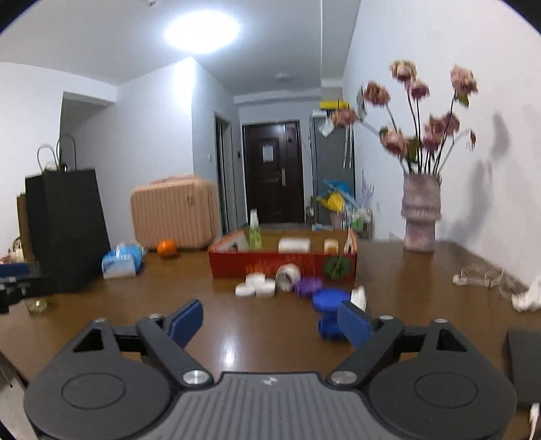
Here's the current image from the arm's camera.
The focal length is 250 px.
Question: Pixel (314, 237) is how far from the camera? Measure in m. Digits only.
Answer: 0.713

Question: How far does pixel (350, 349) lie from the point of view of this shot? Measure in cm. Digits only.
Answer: 30.0

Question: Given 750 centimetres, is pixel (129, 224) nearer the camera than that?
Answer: Yes.

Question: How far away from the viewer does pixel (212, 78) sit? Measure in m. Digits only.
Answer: 3.204

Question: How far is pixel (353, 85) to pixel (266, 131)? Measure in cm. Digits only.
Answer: 259.7

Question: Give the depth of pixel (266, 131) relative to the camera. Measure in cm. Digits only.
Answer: 469.1

